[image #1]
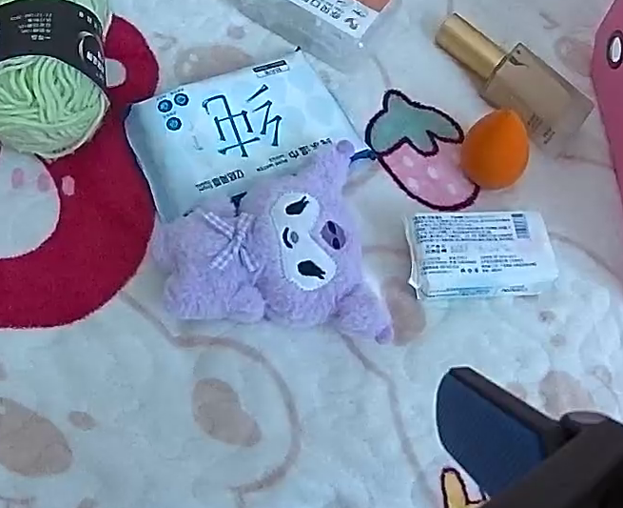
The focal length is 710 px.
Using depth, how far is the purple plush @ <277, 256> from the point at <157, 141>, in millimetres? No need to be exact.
97 millimeters

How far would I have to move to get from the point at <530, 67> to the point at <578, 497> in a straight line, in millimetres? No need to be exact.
395 millimeters

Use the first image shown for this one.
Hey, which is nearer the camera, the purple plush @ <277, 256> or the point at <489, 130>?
the purple plush @ <277, 256>

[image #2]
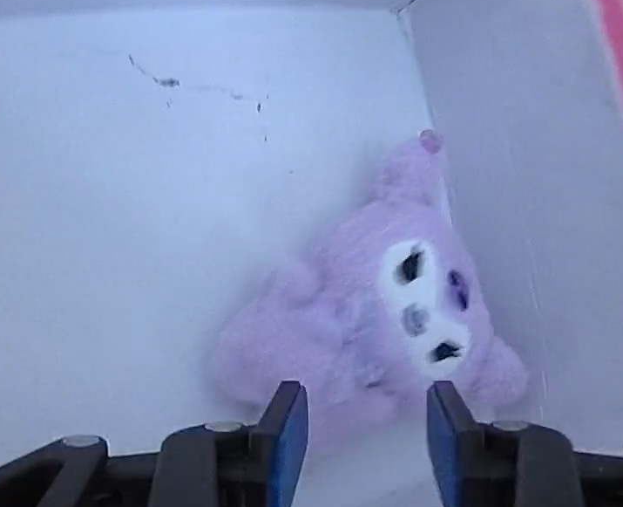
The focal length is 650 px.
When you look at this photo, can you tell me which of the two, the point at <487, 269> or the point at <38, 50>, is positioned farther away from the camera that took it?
the point at <487, 269>

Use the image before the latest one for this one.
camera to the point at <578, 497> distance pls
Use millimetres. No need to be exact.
79 millimeters

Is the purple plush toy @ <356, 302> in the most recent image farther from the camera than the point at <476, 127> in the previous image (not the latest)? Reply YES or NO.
NO

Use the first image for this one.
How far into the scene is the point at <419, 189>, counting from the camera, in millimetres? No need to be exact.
408 millimeters

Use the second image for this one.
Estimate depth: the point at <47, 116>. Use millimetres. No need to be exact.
210 millimeters

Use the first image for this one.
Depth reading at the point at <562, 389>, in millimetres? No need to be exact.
362 millimeters

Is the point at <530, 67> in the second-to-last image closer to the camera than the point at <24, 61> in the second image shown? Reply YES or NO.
NO

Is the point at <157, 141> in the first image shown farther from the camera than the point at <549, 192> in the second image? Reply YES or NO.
YES

